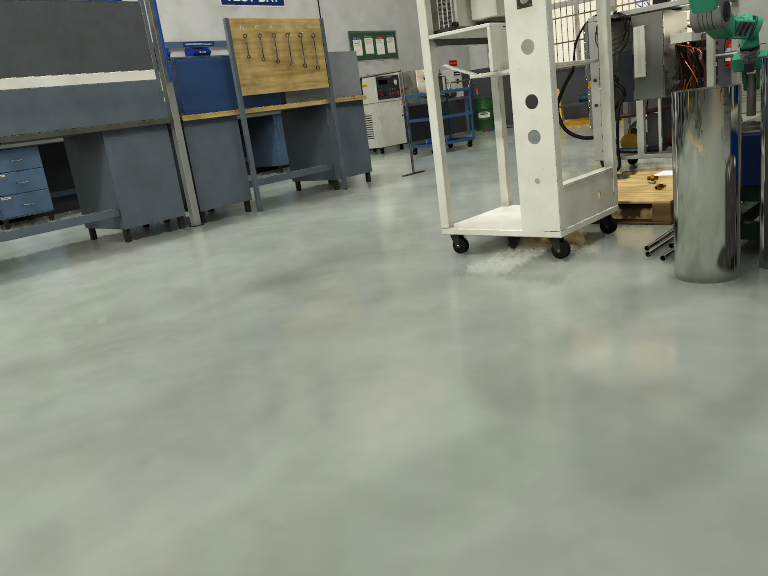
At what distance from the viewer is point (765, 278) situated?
2.267m

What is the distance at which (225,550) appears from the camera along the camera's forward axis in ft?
3.944

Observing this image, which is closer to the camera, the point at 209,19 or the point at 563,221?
the point at 563,221

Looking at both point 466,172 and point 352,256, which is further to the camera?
point 466,172

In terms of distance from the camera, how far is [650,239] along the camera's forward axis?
299.7 centimetres

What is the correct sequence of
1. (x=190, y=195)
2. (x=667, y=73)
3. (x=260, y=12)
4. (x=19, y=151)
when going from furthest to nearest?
(x=260, y=12), (x=19, y=151), (x=190, y=195), (x=667, y=73)

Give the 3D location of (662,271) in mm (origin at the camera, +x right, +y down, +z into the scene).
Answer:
(1032, -61, 2501)

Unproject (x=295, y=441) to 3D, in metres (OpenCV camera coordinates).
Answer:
(-0.206, 0.357, 1.572)

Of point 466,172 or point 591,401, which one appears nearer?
point 591,401

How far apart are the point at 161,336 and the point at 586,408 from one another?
64.63 inches

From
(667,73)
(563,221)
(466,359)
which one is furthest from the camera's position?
(667,73)

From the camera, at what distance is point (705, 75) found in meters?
4.489

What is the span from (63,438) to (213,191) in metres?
3.951

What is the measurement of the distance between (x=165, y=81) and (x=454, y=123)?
9.340 meters

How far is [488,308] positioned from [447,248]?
3.460 feet

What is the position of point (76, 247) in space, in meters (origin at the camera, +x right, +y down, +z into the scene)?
(-2.325, -0.306, 5.104)

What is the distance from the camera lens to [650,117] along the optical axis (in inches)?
193.06

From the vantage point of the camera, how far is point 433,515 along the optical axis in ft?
4.008

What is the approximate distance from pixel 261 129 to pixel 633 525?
9.186 m

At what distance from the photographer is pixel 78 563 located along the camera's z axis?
48.13 inches

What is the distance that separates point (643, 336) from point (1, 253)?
200.48 inches

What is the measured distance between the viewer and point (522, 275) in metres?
2.701

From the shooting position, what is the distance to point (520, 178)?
2.844 m
